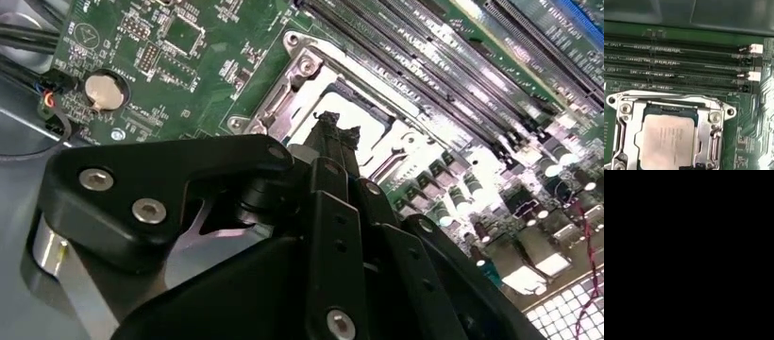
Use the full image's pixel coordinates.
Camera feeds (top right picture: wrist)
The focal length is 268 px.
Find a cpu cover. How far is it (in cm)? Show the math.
Location: (669, 101)
Edge pixels: (613, 137), (721, 146)
Apparent size = √((721 - 613)² + (146 - 137)²) = 108 px
Physical size ≈ 8.3 cm
Distance = focal length · physical size / apparent size = 268 · 8.3 / 108 = 20.6 cm
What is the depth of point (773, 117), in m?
0.21
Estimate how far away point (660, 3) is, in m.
0.17
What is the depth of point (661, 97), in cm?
20.8
